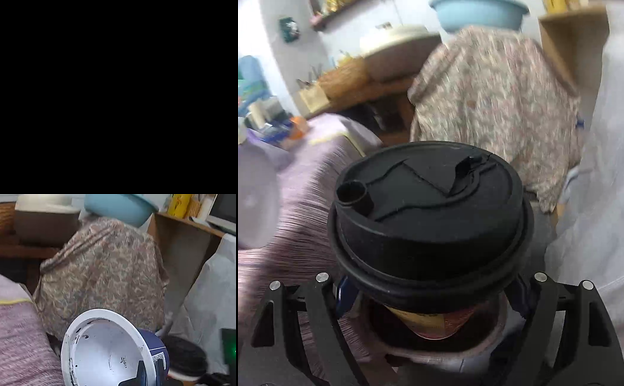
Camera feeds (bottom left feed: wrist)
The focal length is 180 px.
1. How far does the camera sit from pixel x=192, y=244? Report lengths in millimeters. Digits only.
962
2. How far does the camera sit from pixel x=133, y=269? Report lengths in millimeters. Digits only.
713
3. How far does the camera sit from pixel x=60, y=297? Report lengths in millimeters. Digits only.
674
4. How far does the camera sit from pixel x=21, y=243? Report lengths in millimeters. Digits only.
581
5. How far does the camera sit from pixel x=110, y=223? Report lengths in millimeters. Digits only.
633
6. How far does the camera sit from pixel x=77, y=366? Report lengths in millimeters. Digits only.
132
